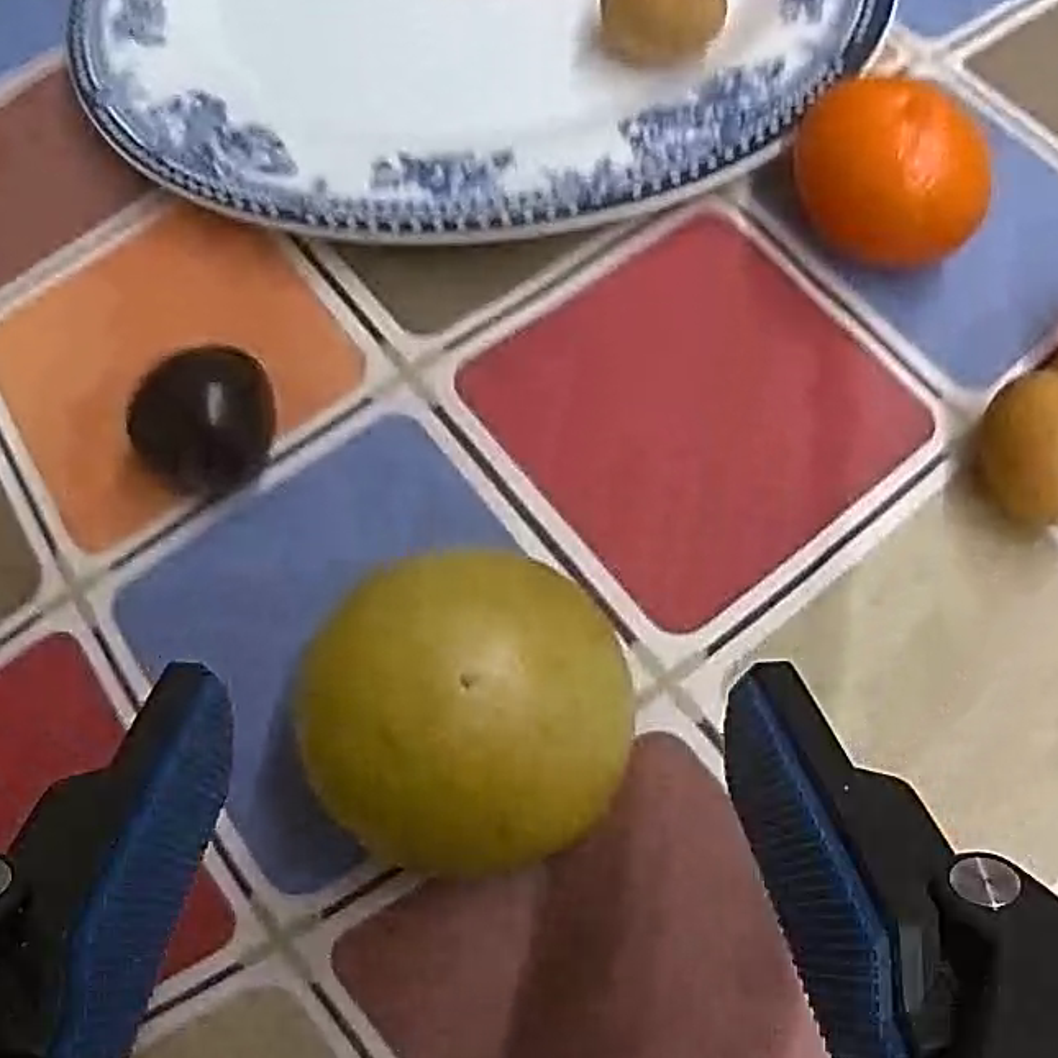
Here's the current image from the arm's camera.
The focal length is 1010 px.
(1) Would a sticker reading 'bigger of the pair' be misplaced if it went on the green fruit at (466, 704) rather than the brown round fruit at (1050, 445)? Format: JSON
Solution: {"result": "no"}
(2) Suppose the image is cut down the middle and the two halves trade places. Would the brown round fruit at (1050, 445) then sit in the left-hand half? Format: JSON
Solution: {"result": "yes"}
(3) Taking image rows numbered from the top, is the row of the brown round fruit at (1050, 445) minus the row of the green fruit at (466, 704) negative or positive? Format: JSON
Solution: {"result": "negative"}
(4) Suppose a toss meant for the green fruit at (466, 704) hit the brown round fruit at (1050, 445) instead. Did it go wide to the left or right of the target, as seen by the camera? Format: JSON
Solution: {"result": "right"}
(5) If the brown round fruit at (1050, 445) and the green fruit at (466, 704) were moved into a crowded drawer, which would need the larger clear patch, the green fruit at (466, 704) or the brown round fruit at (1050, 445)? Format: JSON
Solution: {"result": "the green fruit"}
